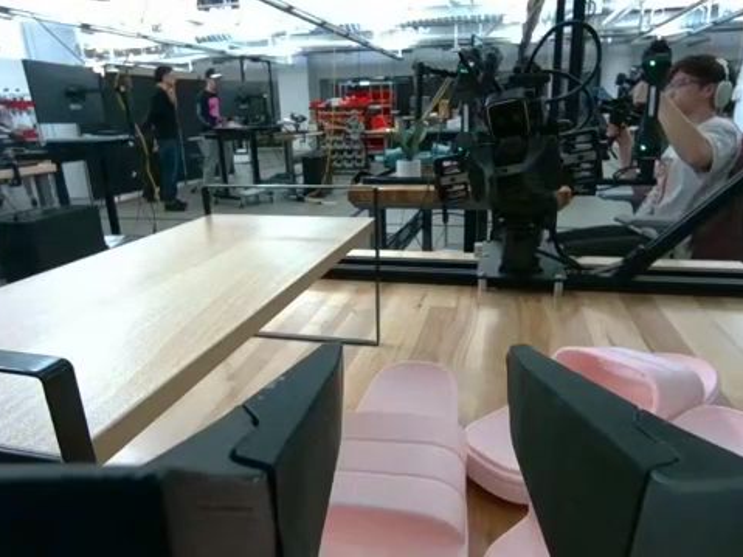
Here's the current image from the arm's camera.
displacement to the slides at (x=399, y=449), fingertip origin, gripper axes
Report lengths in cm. Left 0.3 cm, down 15.0 cm, forward 16.3 cm
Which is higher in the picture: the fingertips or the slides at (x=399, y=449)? The fingertips
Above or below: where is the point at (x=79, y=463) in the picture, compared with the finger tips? Below
